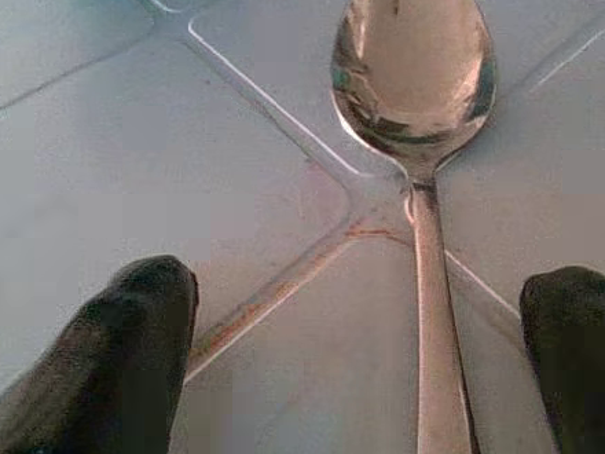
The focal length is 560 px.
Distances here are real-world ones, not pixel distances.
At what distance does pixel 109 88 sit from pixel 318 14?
0.068 m

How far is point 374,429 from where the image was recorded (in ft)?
0.299

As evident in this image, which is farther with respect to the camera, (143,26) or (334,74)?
(143,26)

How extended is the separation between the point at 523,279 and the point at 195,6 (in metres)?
0.141

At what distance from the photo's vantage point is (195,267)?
117 mm

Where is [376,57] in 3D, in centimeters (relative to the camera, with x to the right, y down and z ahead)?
(1.7, -4.0, 13.4)

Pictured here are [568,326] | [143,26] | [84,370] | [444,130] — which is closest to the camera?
[84,370]

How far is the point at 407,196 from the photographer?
0.407 ft

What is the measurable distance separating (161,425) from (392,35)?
101 millimetres

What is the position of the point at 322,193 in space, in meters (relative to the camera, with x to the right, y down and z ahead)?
(0.004, -0.008, 0.127)

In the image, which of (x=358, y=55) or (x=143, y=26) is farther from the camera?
(x=143, y=26)

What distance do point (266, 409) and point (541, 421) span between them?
46 millimetres

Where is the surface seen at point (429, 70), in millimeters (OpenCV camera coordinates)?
(30, -37, 132)

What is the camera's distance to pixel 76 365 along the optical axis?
0.209 ft

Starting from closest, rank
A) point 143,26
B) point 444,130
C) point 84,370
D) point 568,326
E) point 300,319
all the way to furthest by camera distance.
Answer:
point 84,370 → point 568,326 → point 300,319 → point 444,130 → point 143,26

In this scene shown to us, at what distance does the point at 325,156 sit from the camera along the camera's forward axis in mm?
135

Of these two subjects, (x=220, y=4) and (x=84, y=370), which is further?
(x=220, y=4)

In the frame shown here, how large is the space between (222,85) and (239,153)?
3.0cm

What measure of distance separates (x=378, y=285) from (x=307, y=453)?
36 mm

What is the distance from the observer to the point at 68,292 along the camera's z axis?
0.115 metres

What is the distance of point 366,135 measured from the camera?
0.131 m

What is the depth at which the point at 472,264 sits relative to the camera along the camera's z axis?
0.363 ft

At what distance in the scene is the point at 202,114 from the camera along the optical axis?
150 millimetres
